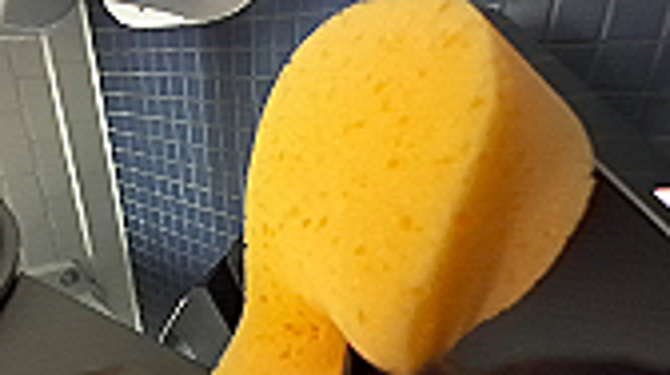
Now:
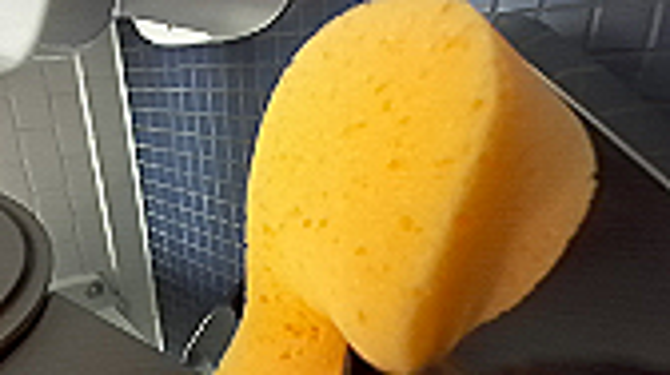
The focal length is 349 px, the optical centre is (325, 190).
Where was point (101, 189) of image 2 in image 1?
[73, 174]
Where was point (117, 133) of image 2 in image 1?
[89, 117]
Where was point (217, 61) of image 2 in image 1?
[192, 46]
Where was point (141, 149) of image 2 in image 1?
[114, 134]
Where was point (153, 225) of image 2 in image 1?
[132, 213]
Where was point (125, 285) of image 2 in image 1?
[101, 273]
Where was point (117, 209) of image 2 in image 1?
[91, 197]
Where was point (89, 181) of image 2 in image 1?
[61, 168]
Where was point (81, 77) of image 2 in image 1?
[49, 60]
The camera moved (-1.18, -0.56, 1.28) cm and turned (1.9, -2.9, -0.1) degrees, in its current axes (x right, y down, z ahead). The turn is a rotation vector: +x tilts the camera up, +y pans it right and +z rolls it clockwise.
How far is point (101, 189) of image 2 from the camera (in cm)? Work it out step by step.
Same point in image 1: (73, 174)
Lens distortion: small
Corrected for the turn = (73, 174) rotated by (-1.9, 2.9, 0.1) degrees = (99, 186)
Shift in y = 186 - 189 = -3 px, too small to triangulate
Depth by eye ≈ 100.5 cm
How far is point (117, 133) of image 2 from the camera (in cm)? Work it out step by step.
Same point in image 1: (89, 117)
Lens distortion: small
Corrected for the turn = (89, 117) rotated by (-1.9, 2.9, 0.1) degrees = (115, 131)
Shift in x = 115 - 117 = -2 px, too small to triangulate
Depth by eye ≈ 101.3 cm
